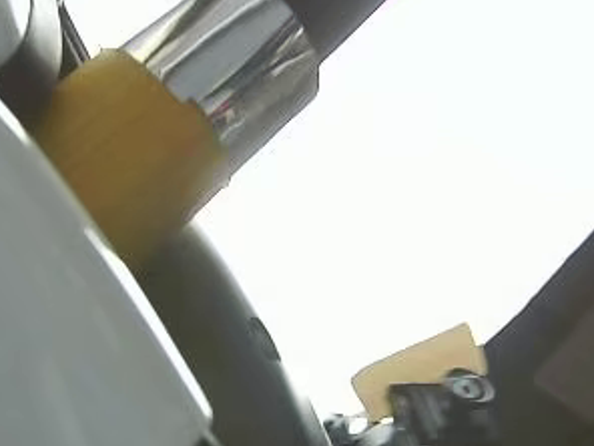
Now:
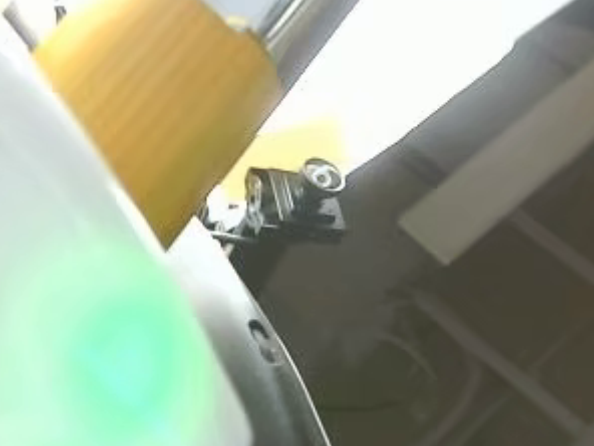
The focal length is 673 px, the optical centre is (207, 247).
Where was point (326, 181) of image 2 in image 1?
[471, 392]
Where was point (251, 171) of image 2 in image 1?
[392, 389]
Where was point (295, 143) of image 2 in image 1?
[433, 356]
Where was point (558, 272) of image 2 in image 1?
out of view
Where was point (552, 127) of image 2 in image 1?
out of view
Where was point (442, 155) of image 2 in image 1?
[561, 306]
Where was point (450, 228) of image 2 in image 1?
[588, 381]
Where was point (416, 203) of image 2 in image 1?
[545, 360]
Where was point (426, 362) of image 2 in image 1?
out of view
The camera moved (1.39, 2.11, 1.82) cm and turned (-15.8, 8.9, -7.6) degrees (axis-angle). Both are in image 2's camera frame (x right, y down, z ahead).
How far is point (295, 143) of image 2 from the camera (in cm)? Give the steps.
Match in image 1: (433, 356)
Lens distortion: small
With the camera's turn undone = (433, 356) rotated by (15.8, -8.9, 7.6) degrees = (316, 190)
Shift in y = 190 - 143 = 47 px
Pixels from centre = 190 - 247 = -57 px
Depth = (focal length * move down - pixels from centre * move ahead) / shift = (673 * 2.11 - (-57) * 1.82) / 47 = (1420.03 - (-103.74)) / 47 = 1523.77 / 47 = 32.4 cm
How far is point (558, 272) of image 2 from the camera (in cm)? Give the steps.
Match in image 1: out of view, so can't triangulate
Depth: about 237.6 cm
